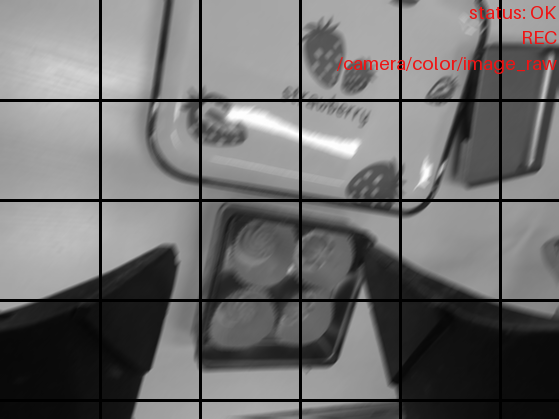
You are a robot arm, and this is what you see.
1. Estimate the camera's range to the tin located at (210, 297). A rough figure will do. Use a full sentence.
Along the camera's viewing axis, the tin located at (210, 297) is 334 mm out.
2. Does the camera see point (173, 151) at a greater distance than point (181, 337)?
no
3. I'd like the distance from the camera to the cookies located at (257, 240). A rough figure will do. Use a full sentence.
The estimated depth of the cookies located at (257, 240) from the camera is 369 mm.
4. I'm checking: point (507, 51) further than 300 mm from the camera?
yes
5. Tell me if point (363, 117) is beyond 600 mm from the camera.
no
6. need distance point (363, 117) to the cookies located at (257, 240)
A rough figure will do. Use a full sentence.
The segment joining point (363, 117) and the cookies located at (257, 240) has a length of 184 mm.
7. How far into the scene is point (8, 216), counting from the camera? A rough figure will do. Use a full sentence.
Measured from the camera, point (8, 216) is 293 mm away.
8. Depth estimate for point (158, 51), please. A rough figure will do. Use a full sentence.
In this image, the depth of point (158, 51) is roughly 288 mm.
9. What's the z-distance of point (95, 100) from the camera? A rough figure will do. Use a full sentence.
Point (95, 100) has a depth from the camera of 292 mm.
